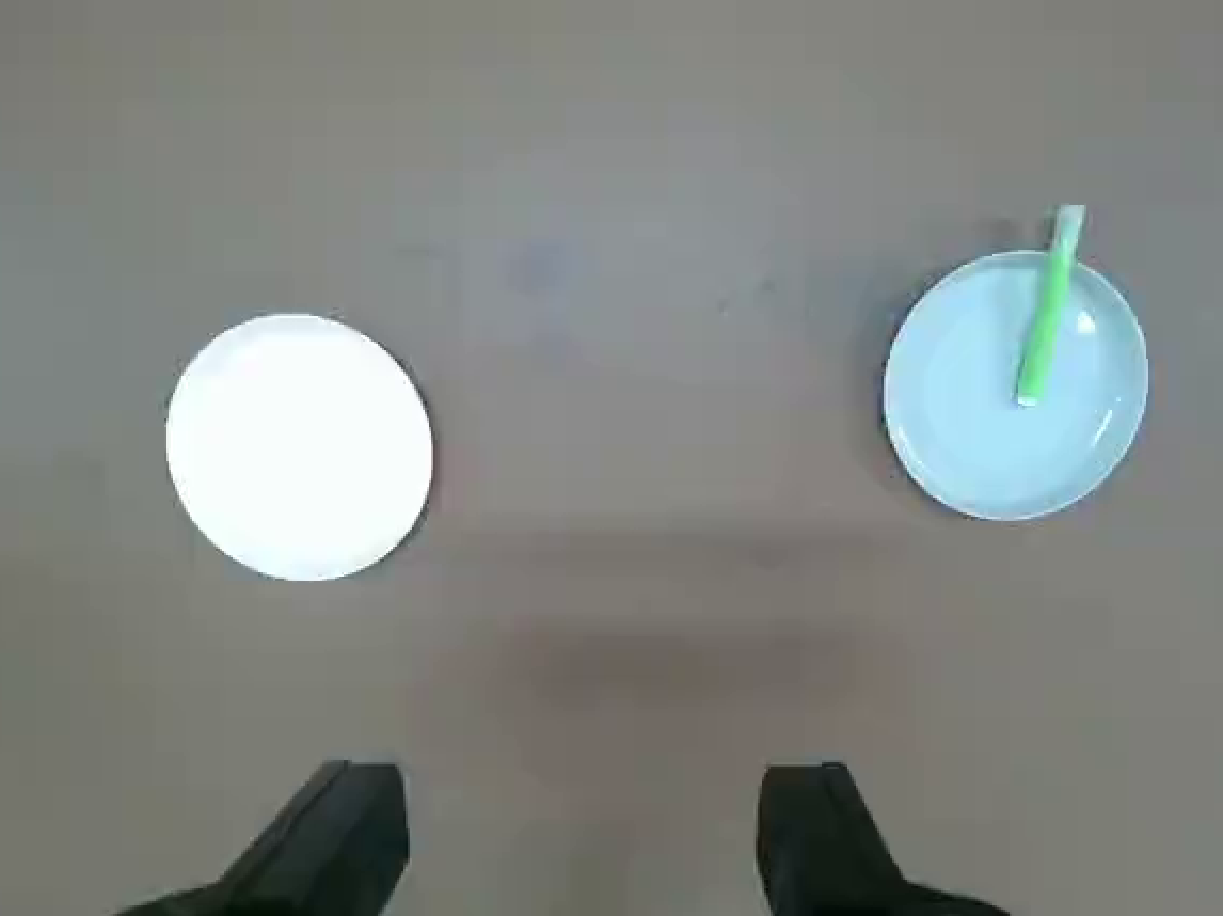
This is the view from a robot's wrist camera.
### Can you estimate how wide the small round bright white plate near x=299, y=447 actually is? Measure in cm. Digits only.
19.0

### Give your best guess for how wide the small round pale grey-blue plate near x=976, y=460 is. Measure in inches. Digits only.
7.4

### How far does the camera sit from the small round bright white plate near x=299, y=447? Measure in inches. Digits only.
23.0

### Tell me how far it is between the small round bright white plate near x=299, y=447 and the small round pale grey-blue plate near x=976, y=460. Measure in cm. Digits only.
48.0

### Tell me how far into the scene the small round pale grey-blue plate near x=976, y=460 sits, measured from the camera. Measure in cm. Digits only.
58.6

